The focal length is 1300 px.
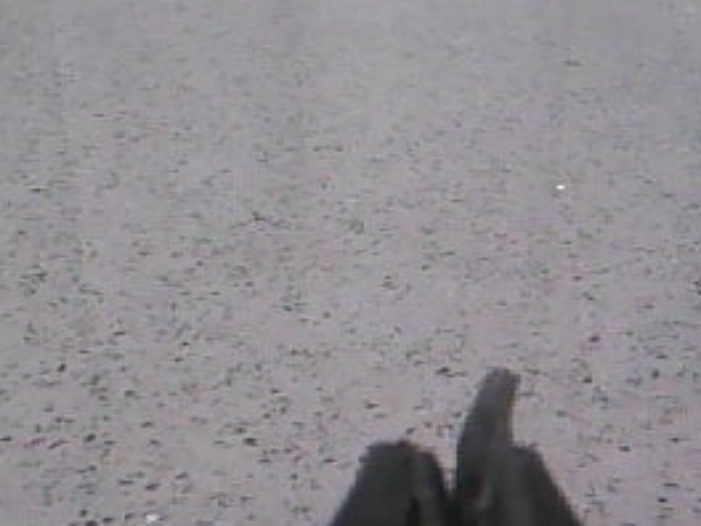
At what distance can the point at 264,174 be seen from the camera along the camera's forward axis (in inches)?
15.94

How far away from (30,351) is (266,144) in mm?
143

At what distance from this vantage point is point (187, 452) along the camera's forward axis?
0.883ft

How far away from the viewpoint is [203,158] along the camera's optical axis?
415 mm

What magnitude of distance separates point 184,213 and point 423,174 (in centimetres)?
7.7

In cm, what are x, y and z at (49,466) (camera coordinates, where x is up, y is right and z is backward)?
(-4.0, -5.9, -26.5)

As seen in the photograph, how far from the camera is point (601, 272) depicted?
0.35 meters

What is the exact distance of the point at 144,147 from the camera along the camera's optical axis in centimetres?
42.4

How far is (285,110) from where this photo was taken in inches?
18.01

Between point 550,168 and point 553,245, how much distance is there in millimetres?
59

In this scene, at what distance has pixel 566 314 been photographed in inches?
12.76

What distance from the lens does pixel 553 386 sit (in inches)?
11.51

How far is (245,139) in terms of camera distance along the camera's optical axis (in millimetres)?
430

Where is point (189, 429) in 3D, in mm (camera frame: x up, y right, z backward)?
(-35, -33, -277)

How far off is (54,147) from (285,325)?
5.49 inches

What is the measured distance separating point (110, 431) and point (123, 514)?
28mm

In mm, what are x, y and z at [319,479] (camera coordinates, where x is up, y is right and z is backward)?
(-43, -6, -261)

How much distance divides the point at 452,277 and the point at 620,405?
7.0 centimetres
